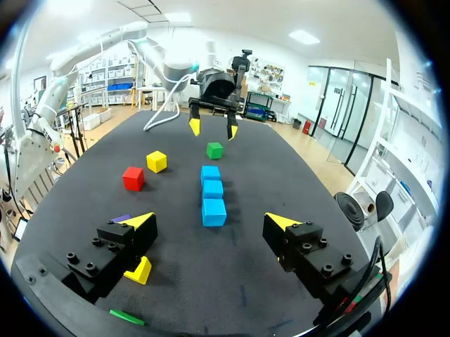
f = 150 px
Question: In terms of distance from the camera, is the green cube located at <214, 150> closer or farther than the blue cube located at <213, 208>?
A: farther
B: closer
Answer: A

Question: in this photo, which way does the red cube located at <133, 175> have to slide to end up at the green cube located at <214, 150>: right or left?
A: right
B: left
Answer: A

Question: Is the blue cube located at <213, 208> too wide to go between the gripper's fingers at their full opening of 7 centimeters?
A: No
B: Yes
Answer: A

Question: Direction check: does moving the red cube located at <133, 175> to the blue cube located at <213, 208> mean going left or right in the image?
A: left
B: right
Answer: B

